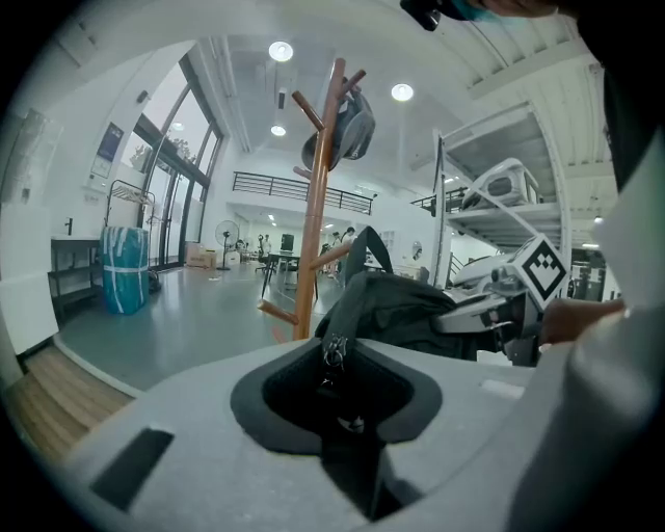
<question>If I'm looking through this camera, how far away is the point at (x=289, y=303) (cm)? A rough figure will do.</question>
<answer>235cm</answer>
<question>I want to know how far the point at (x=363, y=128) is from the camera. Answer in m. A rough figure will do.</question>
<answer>0.28m</answer>
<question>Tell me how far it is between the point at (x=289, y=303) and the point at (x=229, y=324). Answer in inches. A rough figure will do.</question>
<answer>40in</answer>
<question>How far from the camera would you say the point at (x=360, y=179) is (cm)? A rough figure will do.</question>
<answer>600cm</answer>
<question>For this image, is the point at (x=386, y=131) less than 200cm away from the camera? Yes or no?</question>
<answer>No</answer>
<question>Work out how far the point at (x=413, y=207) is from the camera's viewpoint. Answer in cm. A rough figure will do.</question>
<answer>493cm</answer>
